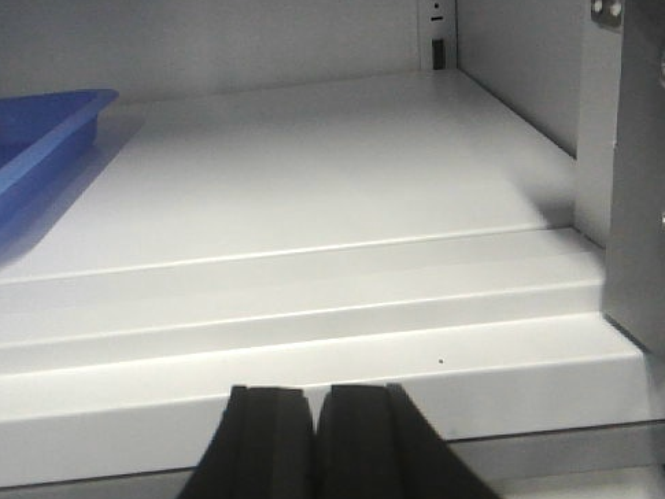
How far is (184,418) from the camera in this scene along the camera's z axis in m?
0.197

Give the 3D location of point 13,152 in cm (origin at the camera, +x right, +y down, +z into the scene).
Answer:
(-21.0, -6.4, 44.3)

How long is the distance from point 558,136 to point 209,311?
218 mm

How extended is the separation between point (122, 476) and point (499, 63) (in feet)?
1.175

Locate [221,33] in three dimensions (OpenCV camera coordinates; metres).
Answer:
(-0.093, -0.181, 0.568)

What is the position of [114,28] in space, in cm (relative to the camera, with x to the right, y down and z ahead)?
(-18.1, -18.4, 56.2)

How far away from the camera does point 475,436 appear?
208 millimetres

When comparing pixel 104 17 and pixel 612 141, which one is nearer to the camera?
pixel 612 141

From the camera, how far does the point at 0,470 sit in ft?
0.664

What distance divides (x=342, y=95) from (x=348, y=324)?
0.324 meters

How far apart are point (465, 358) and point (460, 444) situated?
28 mm

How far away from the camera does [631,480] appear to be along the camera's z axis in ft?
0.764

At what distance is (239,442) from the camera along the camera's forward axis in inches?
3.72

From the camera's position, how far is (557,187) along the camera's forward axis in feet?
0.960

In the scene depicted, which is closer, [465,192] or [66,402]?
[66,402]

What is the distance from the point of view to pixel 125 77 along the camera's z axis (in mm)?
578

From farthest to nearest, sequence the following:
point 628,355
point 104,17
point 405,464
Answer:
1. point 104,17
2. point 628,355
3. point 405,464

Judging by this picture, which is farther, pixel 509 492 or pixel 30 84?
pixel 30 84

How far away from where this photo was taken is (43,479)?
0.675 ft

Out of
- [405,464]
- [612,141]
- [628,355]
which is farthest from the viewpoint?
[612,141]

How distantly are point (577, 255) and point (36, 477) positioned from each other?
0.189 metres

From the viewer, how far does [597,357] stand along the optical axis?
202mm
